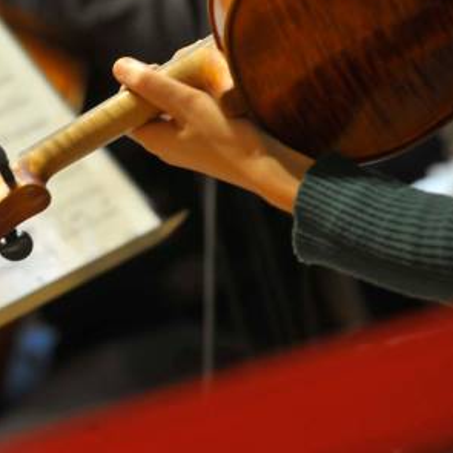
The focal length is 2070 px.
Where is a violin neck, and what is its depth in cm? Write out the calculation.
Location: (112, 117)
Edge pixels: (26, 171), (217, 51)
Size in the image = sqrt((217 - 26)**2 + (171 - 51)**2) = 226 px
Real size ~ 12.8 cm
Depth = focal length * real size / size in the image = 2070 * 12.8 / 226 = 117.2 cm
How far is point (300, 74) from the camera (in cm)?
116.7
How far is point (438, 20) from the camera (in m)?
1.17
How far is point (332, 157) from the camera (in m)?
1.18
